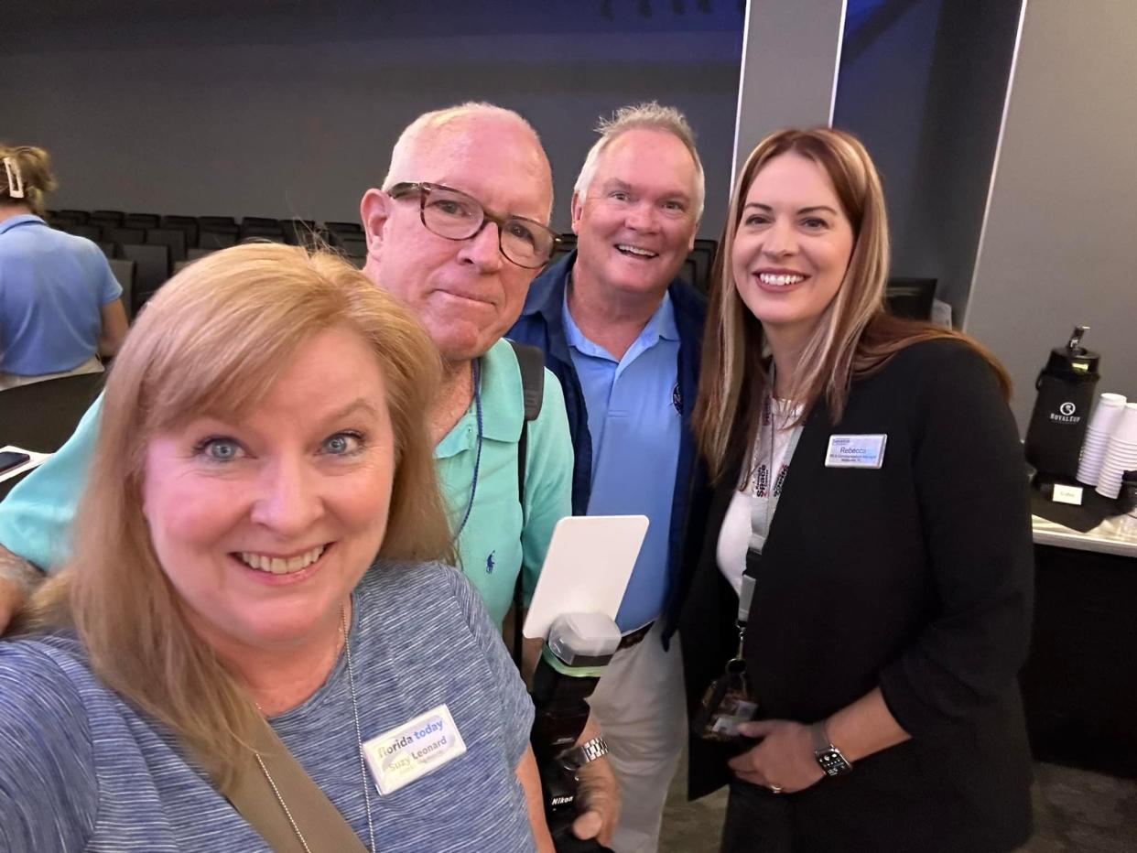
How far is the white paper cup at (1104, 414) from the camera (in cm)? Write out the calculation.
Edges: (1117, 393), (1101, 431)
Real size ≈ 12.5 cm
Size in pixels = √((1117 − 1101)² + (431 − 393)²) = 41 px
Focal length ≈ 730 px
Depth = focal length × real size / size in pixels = 730 × 12.5 / 41 = 222.6 cm
